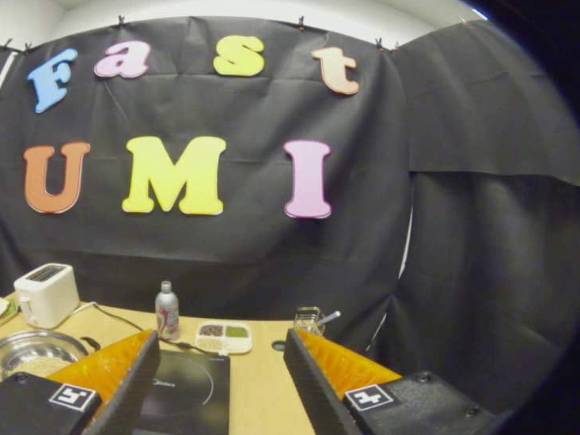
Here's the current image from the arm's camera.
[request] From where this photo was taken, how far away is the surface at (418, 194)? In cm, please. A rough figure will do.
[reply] 90 centimetres
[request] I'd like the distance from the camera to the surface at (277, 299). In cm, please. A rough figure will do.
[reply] 86 centimetres
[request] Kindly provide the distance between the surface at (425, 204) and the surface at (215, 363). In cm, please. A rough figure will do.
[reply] 89 centimetres
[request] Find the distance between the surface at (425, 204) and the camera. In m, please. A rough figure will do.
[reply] 0.87 metres
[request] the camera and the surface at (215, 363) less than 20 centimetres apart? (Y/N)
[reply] N
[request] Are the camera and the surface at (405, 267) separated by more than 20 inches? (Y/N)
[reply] Y
